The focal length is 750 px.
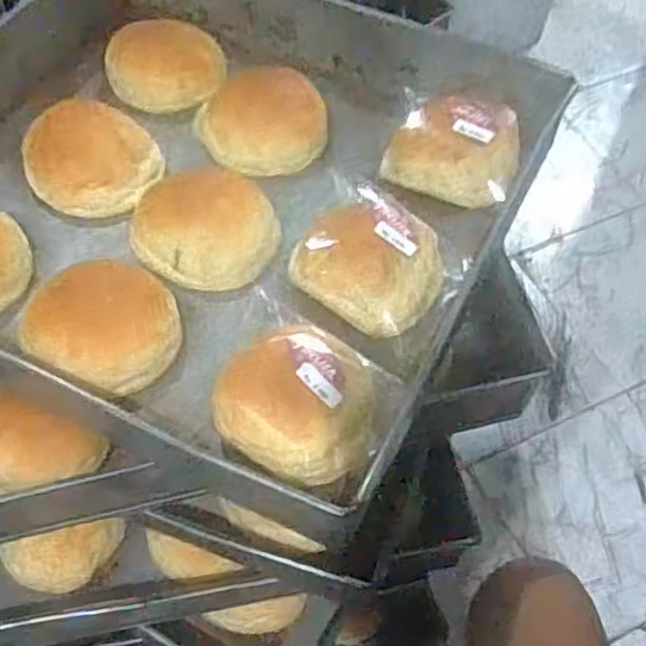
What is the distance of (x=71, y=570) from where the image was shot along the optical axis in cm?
54.4

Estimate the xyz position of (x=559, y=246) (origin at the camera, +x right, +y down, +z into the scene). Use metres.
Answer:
(0.387, -0.110, 1.300)

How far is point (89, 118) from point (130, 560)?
334 mm

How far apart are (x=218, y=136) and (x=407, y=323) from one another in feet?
0.713

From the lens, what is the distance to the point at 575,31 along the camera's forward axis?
5.325ft

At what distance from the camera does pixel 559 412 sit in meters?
1.131

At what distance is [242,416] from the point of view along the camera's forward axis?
43.1 cm

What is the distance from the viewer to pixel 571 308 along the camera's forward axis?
123.9cm

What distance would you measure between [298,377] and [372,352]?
0.277 feet

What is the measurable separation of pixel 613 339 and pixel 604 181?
0.357 metres

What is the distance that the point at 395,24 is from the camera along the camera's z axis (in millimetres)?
662

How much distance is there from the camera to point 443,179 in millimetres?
587

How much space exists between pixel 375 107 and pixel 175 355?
28.9 cm

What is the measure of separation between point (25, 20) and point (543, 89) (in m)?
0.392

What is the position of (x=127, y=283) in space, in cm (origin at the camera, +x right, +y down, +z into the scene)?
(-12.1, -2.0, 46.9)

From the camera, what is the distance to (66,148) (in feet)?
1.793

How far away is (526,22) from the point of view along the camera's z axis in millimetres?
1470

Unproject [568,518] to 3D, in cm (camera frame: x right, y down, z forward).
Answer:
(33.7, 27.4, 101.2)
